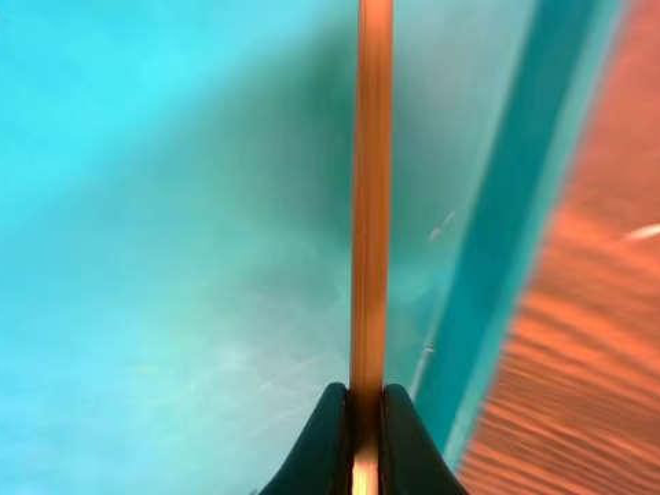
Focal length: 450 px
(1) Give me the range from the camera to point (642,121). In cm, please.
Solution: Approximately 11.6 centimetres.
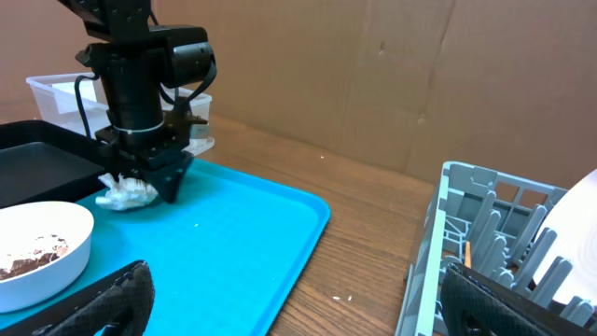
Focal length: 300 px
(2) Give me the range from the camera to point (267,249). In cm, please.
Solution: Approximately 36.9 centimetres.
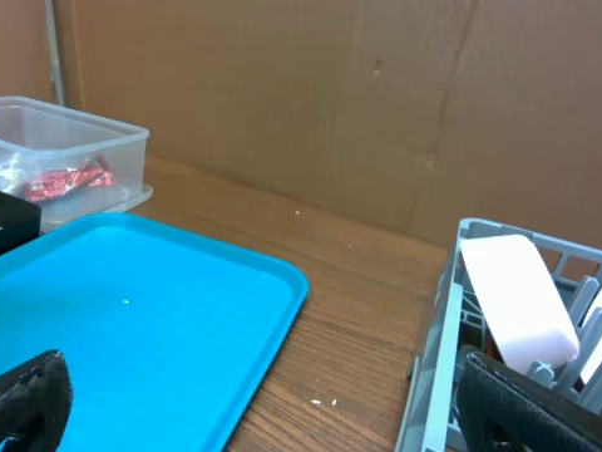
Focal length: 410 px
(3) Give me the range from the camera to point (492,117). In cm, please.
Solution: Approximately 53.8 centimetres.
